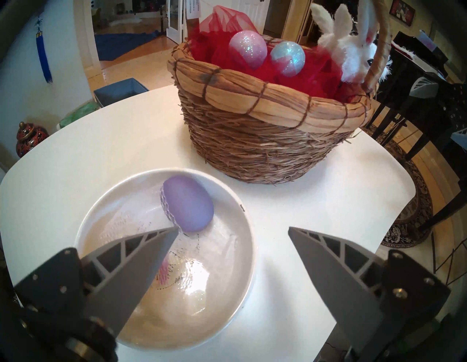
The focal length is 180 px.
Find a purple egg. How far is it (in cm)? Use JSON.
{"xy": [189, 204], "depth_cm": 14.5}
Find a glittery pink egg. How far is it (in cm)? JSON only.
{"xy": [248, 48], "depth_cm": 15.8}
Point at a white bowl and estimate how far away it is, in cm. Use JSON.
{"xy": [227, 273], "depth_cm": 14.5}
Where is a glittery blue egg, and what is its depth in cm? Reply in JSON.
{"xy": [288, 58], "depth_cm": 17.4}
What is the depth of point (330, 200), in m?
0.235
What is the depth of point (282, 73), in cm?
18.3
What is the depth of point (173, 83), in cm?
192.8
